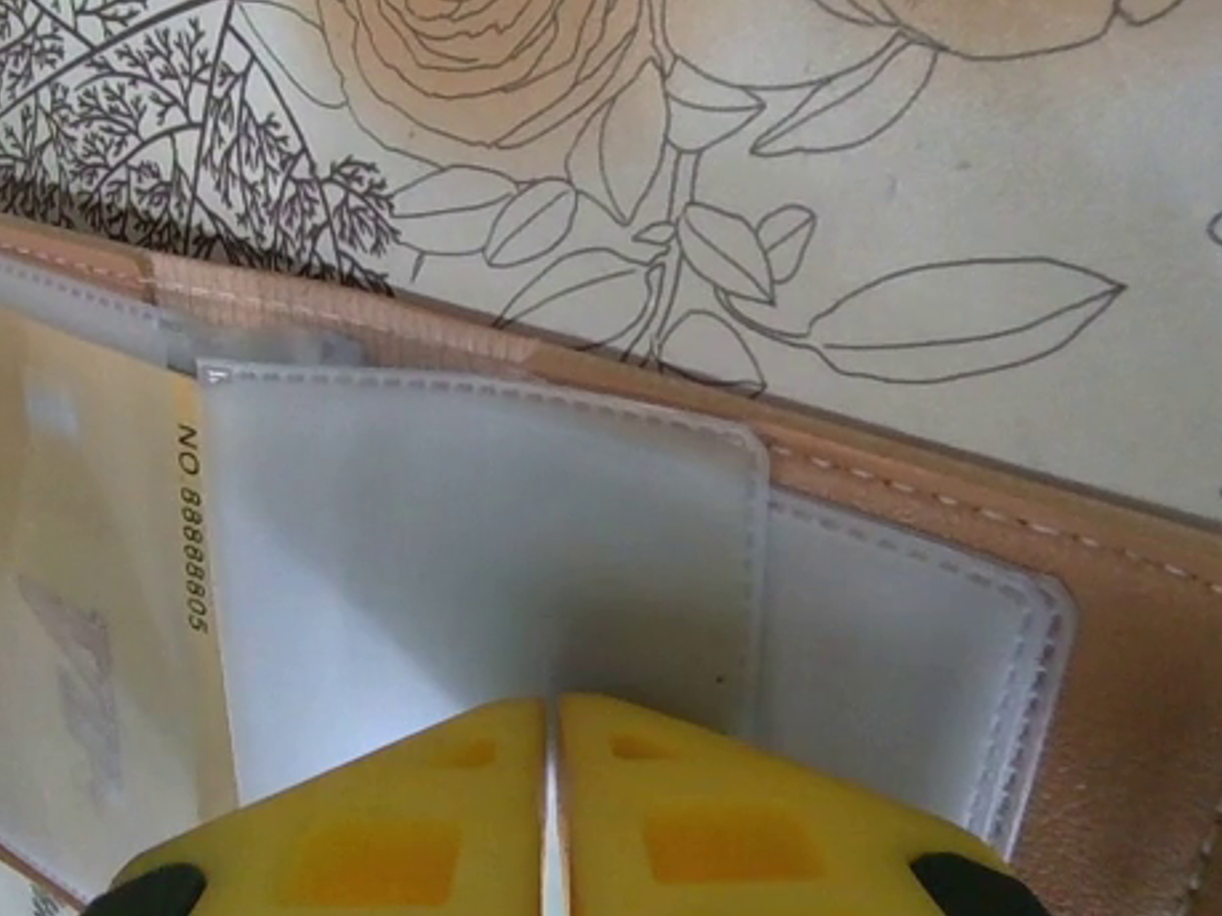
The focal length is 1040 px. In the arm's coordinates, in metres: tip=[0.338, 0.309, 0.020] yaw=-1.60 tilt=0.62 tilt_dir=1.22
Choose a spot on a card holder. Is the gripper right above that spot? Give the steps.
Card holder: pixel (1172, 643)
Going straight down, the gripper lands at: (590, 711)
Offset right in the image ≈ 0.045 m
Offset up in the image ≈ 0.021 m
Image right, in the arm's axes = (cos(yaw), sin(yaw)) = (cos(-1.60), sin(-1.60)) = (-0.029, -1.000)
Image up, in the arm's axes = (-sin(yaw), cos(yaw)) = (1.000, -0.029)
Move = offset right × image right + offset up × image up = 0.045 × (-0.029, -1.000) + 0.021 × (1.000, -0.029) = (0.020, -0.046) m
New position = tip + move = (0.338, 0.309) + (0.020, -0.046) = (0.358, 0.263) m
Distance to move = √(0.020² + (-0.046)²) = 0.050 m
Lined up (within 0.02 m)? 0.050 ≥ 0.02, so no
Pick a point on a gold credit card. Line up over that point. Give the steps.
Gold credit card: pixel (51, 592)
Going straight down, the gripper lands at: (590, 711)
Offset right in the image ≈ -0.081 m
Offset up in the image ≈ -0.007 m, ignoring height (the point only appears above the landing spot because of the viewpoint)
Image right, in the arm's axes = (cos(yaw), sin(yaw)) = (cos(-1.60), sin(-1.60)) = (-0.029, -1.000)
Image up, in the arm's axes = (-sin(yaw), cos(yaw)) = (1.000, -0.029)
Move = offset right × image right + offset up × image up = -0.081 × (-0.029, -1.000) + (-0.007) × (1.000, -0.029) = (-0.005, 0.081) m
New position = tip + move = (0.338, 0.309) + (-0.005, 0.081) = (0.333, 0.390) m
Distance to move = √((-0.005)² + 0.081²) = 0.081 m
Lined up already (within 0.02 m)? 0.081 ≥ 0.02, so no
